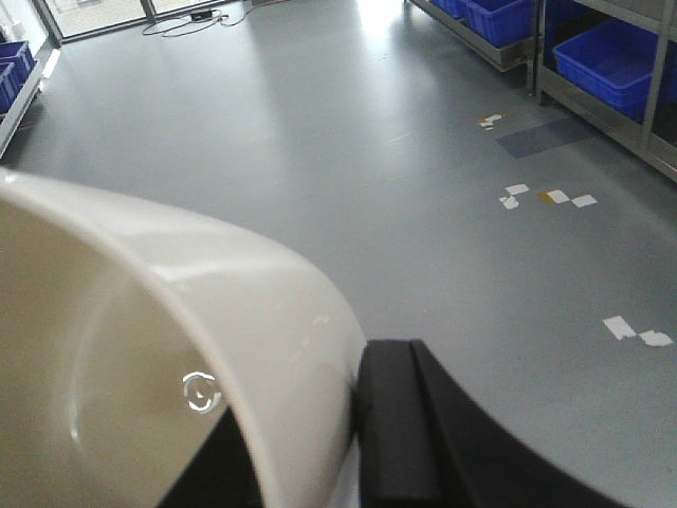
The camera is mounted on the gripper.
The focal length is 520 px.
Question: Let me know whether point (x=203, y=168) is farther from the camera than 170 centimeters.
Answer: yes

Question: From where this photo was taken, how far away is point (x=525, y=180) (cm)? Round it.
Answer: 177 centimeters

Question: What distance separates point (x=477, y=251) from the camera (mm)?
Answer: 1551 millimeters

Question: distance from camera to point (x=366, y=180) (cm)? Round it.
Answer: 195 centimeters

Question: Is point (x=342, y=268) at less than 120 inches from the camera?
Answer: yes

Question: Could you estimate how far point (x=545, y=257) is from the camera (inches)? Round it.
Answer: 58 inches

